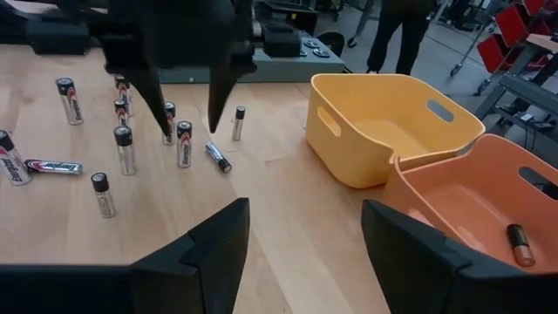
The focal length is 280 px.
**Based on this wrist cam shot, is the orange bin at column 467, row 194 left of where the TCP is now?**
No.

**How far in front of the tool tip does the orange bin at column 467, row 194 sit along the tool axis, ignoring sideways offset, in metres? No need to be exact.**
0.22 m.

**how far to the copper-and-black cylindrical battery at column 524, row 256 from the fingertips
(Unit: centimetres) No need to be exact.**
30 cm.

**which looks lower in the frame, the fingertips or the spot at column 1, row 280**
The spot at column 1, row 280.

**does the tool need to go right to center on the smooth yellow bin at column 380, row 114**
Yes.

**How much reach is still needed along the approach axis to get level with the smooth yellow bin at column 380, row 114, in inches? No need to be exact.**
13 in.

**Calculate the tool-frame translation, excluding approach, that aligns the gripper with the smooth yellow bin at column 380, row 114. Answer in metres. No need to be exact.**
0.15 m to the right; 0.04 m down.

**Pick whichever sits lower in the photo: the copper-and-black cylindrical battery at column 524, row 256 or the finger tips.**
The copper-and-black cylindrical battery at column 524, row 256.

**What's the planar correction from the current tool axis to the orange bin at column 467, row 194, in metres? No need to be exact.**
0.22 m to the right; 0.11 m down.

